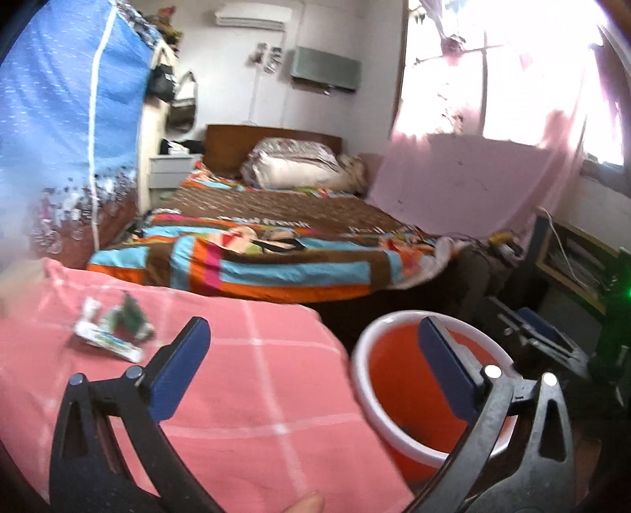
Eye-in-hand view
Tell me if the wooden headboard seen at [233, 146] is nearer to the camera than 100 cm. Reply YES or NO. NO
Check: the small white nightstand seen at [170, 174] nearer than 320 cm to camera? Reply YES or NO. YES
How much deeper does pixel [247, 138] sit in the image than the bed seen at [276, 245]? 141.4 cm
